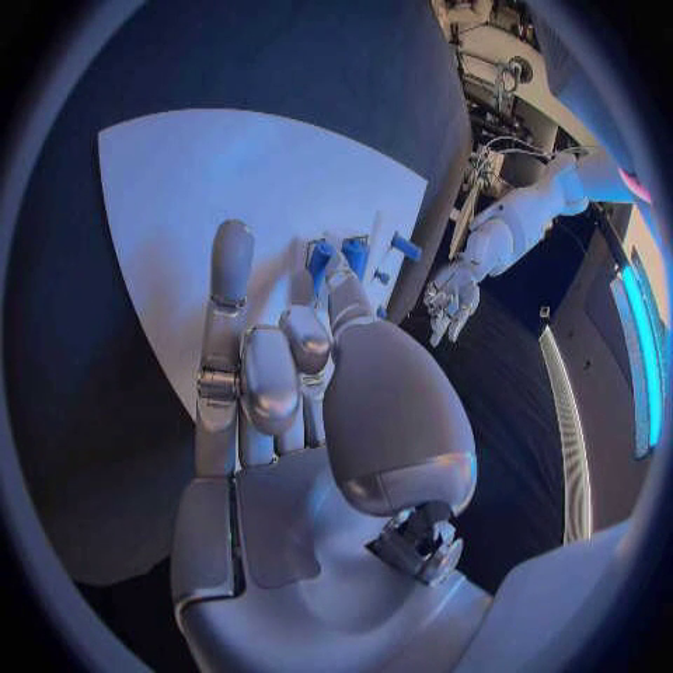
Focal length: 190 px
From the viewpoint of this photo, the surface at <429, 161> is twenty-five centimetres away.
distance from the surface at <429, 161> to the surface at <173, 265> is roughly thirty-seven centimetres
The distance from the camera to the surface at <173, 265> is eight centimetres.
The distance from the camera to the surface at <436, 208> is forty centimetres.
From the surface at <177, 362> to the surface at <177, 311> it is three centimetres.
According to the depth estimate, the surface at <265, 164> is nine centimetres from the camera.
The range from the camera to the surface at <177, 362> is ten centimetres.
